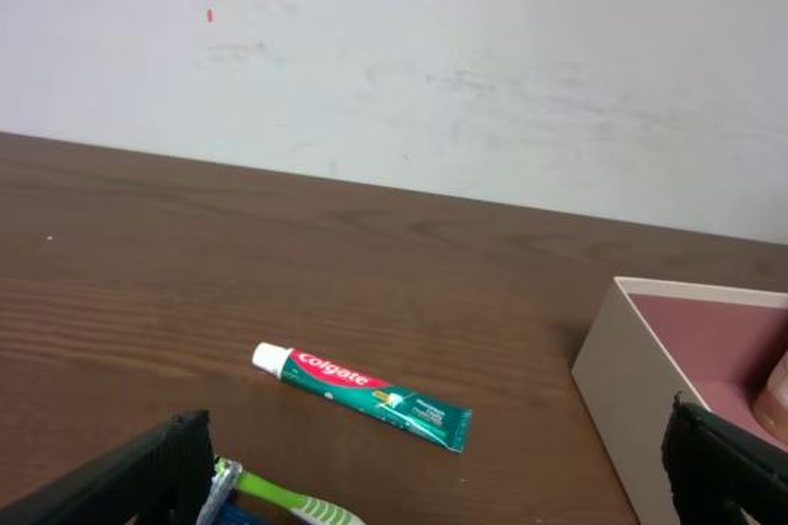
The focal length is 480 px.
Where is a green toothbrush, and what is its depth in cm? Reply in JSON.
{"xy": [256, 486], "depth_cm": 24.3}
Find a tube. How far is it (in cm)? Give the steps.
Pixel: (434, 420)
Edges: (252, 357), (466, 431)
Size in the image = √((466 - 252)² + (431 - 357)²) = 226 px
Actual size ≈ 14.6 cm
Distance = focal length · actual size / size in the image = 480 · 14.6 / 226 = 31.0 cm
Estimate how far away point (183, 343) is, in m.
0.33
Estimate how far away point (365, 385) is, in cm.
30.3
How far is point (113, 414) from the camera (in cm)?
27.1
